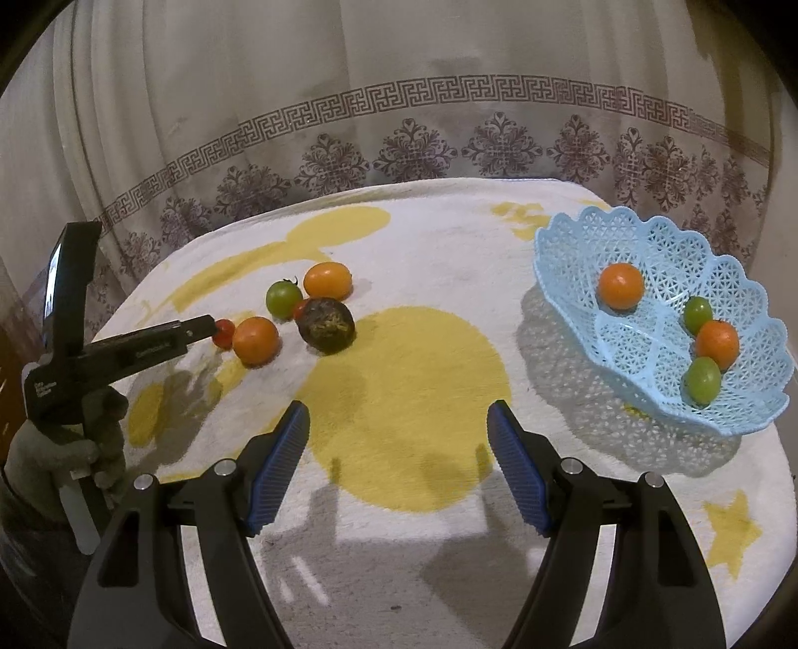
Trimming one side off the image so that the orange fruit at pixel (622, 287) is cut out, which side goes, the left or right?
Answer: right
For the orange fruit at pixel (622, 287) to have a larger x coordinate than the dark wrinkled fruit at pixel (325, 323), which way must the x-axis increase across the image: right or left?
Answer: right
